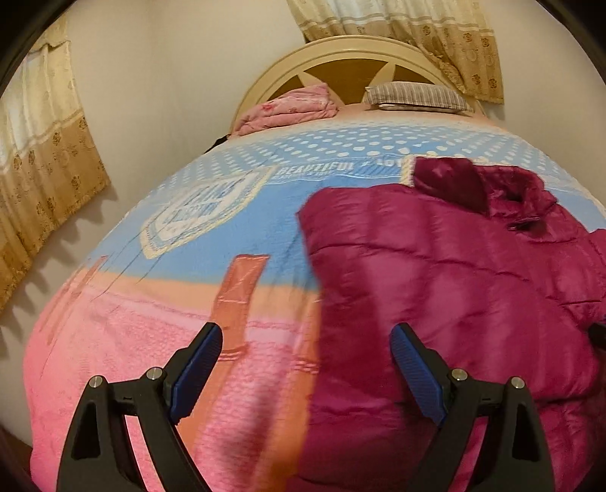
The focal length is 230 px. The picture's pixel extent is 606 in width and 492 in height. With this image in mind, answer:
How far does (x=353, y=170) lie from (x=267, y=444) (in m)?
0.439

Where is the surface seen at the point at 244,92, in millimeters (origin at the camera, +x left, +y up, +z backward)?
(459, 1282, -1398)

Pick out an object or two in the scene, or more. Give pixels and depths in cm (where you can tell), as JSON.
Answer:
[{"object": "folded pink floral quilt", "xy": [288, 110], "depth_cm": 104.5}, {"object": "grey striped pillow", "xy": [417, 95], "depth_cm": 91.3}, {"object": "cream arched wooden headboard", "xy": [341, 49]}]

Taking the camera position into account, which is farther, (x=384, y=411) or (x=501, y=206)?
(x=501, y=206)

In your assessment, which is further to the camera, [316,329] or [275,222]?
[275,222]

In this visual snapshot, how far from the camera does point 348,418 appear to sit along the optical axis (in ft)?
0.360

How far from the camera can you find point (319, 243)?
0.712 feet

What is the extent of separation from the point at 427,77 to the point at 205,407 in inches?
70.38

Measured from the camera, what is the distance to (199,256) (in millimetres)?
312

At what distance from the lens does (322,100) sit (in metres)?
1.049

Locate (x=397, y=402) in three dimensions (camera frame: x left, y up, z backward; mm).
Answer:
(-52, -80, -105)

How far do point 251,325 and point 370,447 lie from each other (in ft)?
0.493

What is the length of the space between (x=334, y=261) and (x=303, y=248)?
8.9 centimetres

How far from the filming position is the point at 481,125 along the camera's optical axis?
680 millimetres

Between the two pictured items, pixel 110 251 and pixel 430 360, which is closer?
pixel 430 360

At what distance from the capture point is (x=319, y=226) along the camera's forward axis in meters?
0.237

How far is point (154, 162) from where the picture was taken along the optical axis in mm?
1439

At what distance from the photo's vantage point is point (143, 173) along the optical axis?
4.435 feet
